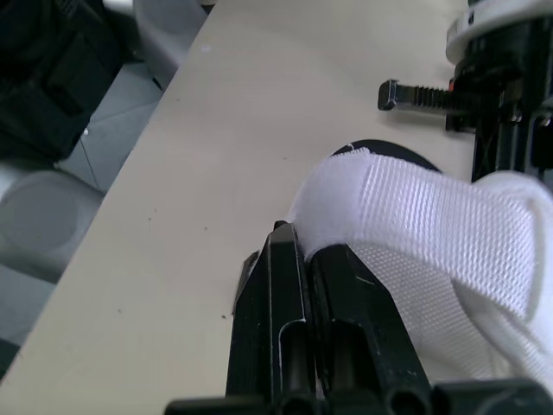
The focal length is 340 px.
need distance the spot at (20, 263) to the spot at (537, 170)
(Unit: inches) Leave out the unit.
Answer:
14.5
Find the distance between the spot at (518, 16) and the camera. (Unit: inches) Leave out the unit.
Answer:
4.8
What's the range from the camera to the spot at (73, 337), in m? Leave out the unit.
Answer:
0.147
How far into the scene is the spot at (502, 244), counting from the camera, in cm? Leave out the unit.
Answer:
6.7
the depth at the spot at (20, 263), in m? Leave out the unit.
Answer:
0.288
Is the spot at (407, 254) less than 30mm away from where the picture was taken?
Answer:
no
